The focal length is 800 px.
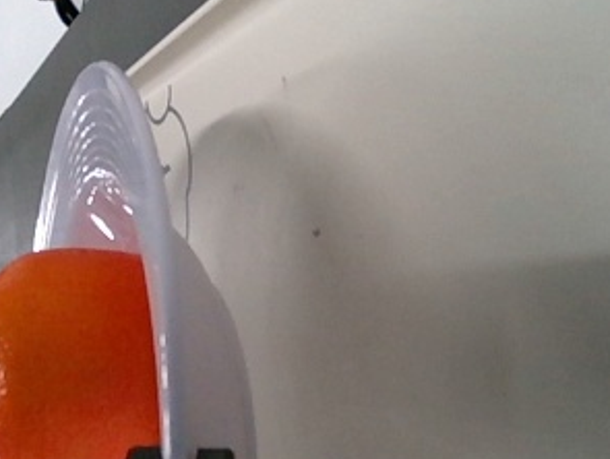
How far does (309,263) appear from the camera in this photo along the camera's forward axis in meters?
0.242

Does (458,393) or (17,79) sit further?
(17,79)

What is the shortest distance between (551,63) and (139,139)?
87mm

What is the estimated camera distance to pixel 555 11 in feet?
0.526

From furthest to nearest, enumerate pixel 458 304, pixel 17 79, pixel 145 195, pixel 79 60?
1. pixel 17 79
2. pixel 79 60
3. pixel 458 304
4. pixel 145 195

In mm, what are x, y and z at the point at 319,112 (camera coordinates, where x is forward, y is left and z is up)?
(232, -4, 34)

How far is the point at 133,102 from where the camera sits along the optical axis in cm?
18.6

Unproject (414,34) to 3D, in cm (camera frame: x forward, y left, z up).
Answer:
(19.5, -2.6, 4.7)

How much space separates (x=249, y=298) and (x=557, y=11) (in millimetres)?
150

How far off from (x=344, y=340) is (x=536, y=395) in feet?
0.226

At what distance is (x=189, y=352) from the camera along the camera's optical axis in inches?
6.58

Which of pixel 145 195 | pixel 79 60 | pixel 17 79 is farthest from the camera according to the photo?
pixel 17 79

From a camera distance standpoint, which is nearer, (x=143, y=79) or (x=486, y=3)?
(x=486, y=3)

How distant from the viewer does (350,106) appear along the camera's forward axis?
21.9 cm

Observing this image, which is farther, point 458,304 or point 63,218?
point 63,218

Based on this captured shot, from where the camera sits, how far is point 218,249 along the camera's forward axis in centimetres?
29.4

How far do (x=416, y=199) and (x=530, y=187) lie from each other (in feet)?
0.115

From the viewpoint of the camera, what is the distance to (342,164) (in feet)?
0.734

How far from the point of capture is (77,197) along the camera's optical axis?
10.17 inches

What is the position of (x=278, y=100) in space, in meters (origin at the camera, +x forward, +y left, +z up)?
(0.251, 0.009, 0.040)

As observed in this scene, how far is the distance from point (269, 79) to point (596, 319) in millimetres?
134

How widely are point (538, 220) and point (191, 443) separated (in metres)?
0.083

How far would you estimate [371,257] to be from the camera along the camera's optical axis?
0.216 meters
